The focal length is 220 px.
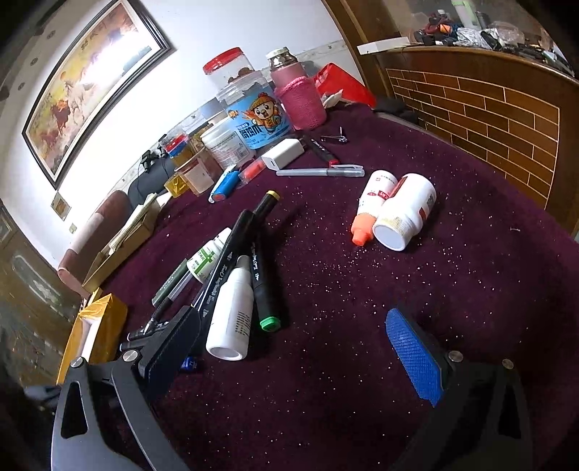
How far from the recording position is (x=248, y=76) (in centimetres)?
30.9

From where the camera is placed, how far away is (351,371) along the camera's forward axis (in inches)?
4.50

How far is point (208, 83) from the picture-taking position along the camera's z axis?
124.1cm

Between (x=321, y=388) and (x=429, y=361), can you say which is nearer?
(x=429, y=361)

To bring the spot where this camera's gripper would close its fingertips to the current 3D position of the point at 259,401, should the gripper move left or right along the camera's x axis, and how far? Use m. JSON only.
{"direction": "left", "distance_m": 0.022}

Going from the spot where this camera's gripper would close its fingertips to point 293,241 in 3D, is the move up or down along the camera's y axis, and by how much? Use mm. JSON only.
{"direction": "up", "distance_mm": 41}

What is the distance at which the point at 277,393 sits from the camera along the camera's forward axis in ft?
0.404

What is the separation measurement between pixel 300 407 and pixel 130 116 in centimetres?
205.8

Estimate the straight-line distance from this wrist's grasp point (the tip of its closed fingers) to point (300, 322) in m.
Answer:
0.032

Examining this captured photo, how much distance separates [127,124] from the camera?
1.253 m

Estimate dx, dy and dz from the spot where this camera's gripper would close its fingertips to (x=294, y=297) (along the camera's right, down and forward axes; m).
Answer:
(0.001, 0.004, 0.042)

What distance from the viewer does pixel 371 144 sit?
26.0 cm

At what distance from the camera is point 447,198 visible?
0.496 feet

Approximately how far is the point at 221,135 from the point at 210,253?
0.297m

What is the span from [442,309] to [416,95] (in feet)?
3.570

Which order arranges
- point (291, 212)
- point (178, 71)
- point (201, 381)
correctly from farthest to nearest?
point (178, 71), point (291, 212), point (201, 381)

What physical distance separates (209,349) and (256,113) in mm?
370

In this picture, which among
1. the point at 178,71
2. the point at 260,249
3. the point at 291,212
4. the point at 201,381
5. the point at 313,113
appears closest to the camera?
the point at 201,381

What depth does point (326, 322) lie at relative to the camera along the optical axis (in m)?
0.145

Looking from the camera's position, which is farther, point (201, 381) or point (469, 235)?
point (201, 381)

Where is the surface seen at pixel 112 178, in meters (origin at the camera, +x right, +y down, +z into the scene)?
(-1.654, -0.617, 1.491)

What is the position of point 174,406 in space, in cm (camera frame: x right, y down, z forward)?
(-10.5, 14.5, 14.1)

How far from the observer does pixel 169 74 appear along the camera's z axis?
110.6 cm

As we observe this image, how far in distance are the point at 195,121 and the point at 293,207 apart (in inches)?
64.67

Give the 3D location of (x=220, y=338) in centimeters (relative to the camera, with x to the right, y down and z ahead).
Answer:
(-4.7, 6.3, 13.6)

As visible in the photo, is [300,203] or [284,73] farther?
[284,73]

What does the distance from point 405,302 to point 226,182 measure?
0.343m
